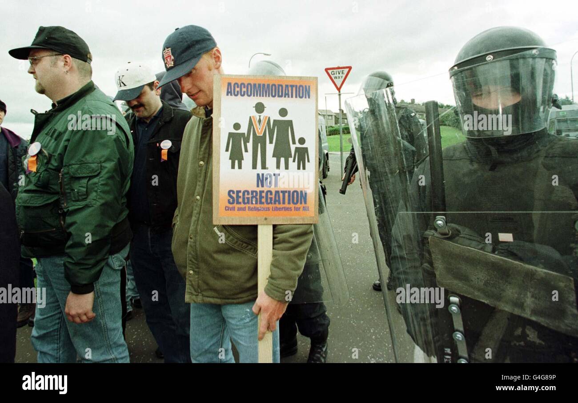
**Question:** Going by depth from the camera, is the point at (426,179) the nearer one relative to the black baseball cap near (56,44)? True or false?
**Answer:** true

**Question:** Farther one, the black riot helmet near (504,83) or the white baseball cap near (132,80)?
**Answer:** the white baseball cap

**Question:** The black riot helmet near (504,83) and the white baseball cap near (132,80): distance?
**Answer:** approximately 1.37 metres

**Question:** Need depth of the navy baseball cap near (184,51) from the camera.
**Answer:** approximately 1.22 metres

